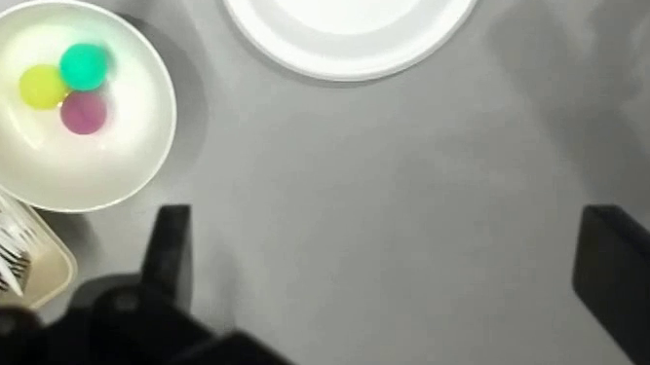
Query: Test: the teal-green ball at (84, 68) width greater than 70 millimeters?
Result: No.
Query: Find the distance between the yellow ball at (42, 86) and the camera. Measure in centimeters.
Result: Approx. 59.5 centimeters.
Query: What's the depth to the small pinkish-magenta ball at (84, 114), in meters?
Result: Approx. 0.594 meters.
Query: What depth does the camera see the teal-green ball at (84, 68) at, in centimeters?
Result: Approx. 58.5 centimeters.
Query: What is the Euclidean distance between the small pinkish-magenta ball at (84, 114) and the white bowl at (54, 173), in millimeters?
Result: Approx. 61 millimeters.
